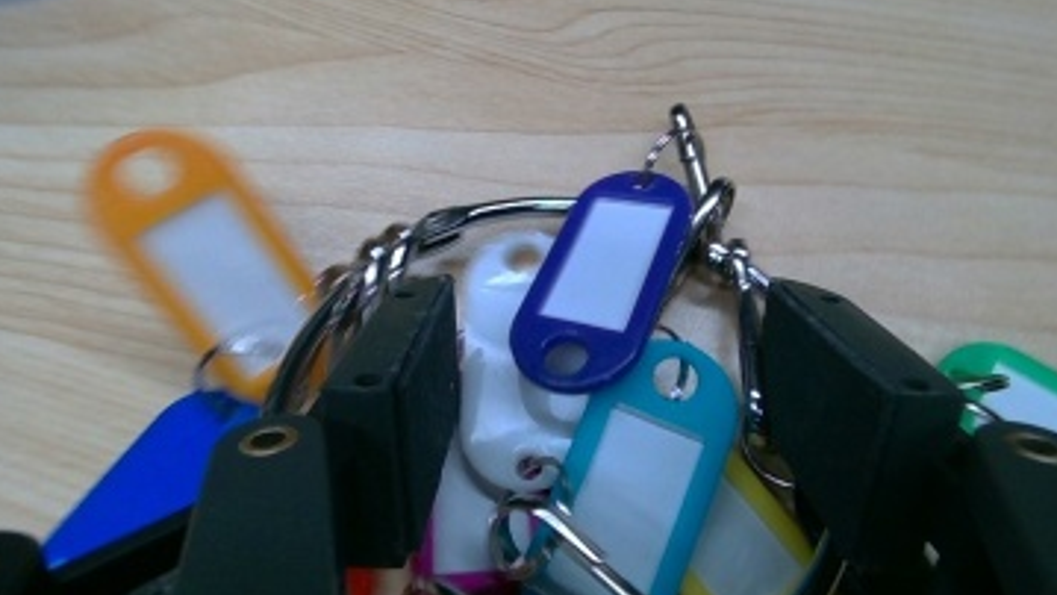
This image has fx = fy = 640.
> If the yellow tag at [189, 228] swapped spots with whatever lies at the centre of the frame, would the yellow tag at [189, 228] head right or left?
Right
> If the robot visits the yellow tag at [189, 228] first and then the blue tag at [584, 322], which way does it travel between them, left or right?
Right
